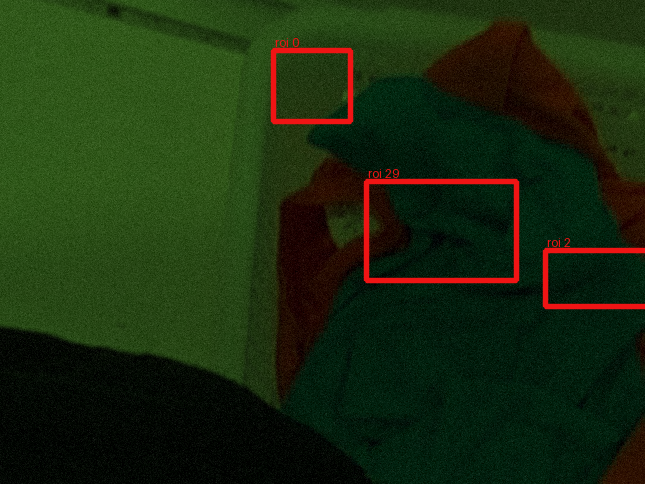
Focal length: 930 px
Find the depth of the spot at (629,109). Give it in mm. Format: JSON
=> {"result_mm": 475}
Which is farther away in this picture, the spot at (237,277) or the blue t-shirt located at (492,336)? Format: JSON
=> {"result": "blue t-shirt located at (492,336)"}
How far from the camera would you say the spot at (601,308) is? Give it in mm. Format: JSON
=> {"result_mm": 459}
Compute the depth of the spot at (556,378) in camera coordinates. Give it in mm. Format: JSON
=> {"result_mm": 457}
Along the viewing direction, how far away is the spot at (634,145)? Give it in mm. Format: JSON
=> {"result_mm": 489}
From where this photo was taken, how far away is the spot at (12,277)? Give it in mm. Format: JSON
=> {"result_mm": 477}
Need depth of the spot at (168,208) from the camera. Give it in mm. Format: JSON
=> {"result_mm": 502}
